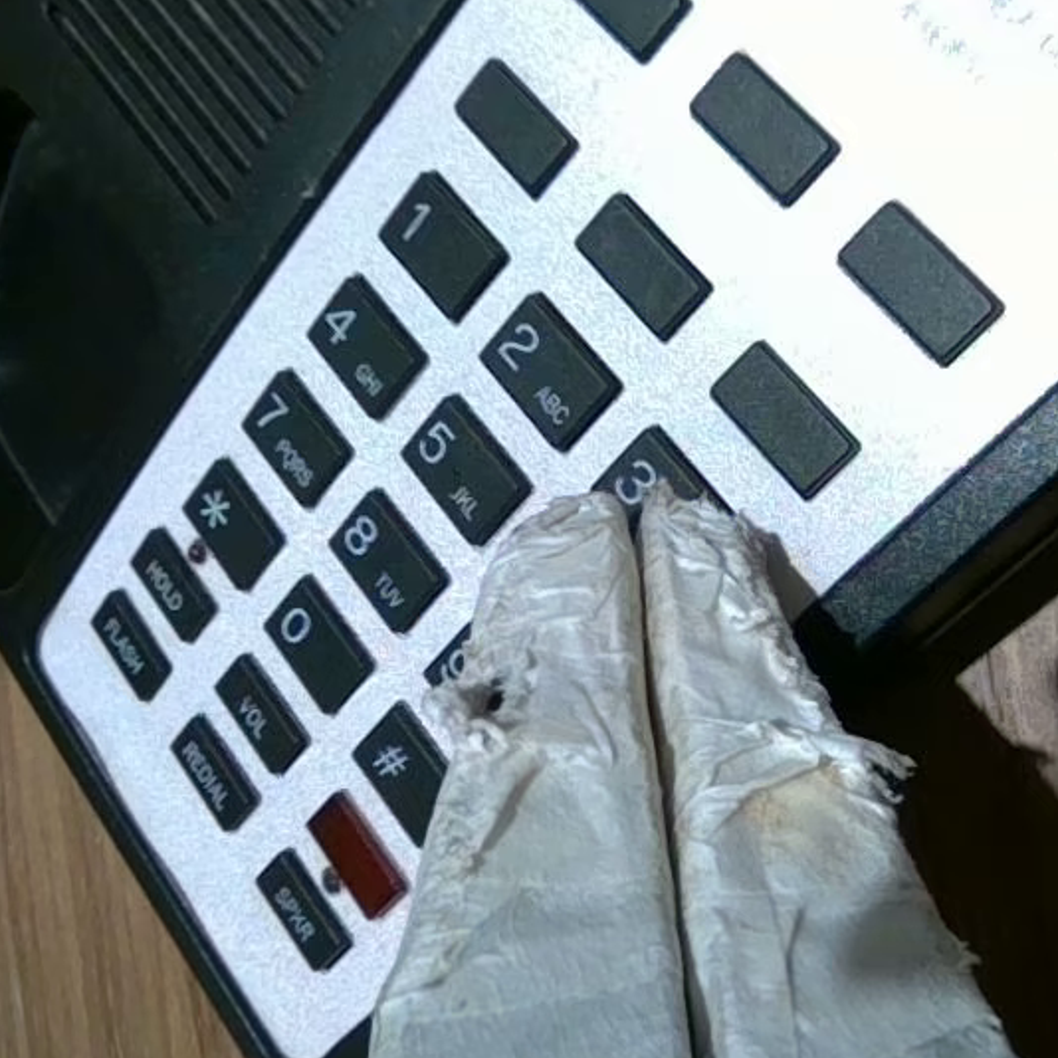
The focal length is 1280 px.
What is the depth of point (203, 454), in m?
0.165
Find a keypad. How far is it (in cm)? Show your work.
Pixel: (387, 561)
Edge pixels: (351, 515), (423, 610)
Apparent span = √((423 − 351)² + (610 − 515)²) = 119 px
Real span ≈ 1.5 cm
Distance from the camera = focal length × real span / apparent span = 1280 × 1.5 / 119 = 16.1 cm
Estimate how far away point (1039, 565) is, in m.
0.153
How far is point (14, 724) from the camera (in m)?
0.232
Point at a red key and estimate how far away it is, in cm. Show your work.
Pixel: (361, 862)
Edge pixels: (323, 805), (391, 907)
Apparent span = √((391 − 323)² + (907 − 805)²) = 123 px
Real span ≈ 1.5 cm
Distance from the camera = focal length × real span / apparent span = 1280 × 1.5 / 123 = 15.6 cm
